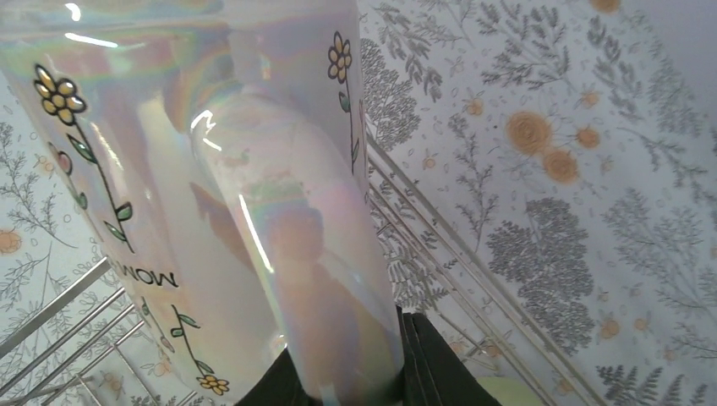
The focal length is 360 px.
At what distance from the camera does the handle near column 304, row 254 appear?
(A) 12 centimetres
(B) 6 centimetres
B

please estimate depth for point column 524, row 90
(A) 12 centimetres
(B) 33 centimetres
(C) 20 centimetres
B

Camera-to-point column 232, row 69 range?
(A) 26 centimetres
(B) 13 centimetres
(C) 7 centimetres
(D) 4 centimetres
C

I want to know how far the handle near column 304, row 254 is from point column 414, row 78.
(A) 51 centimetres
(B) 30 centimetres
B

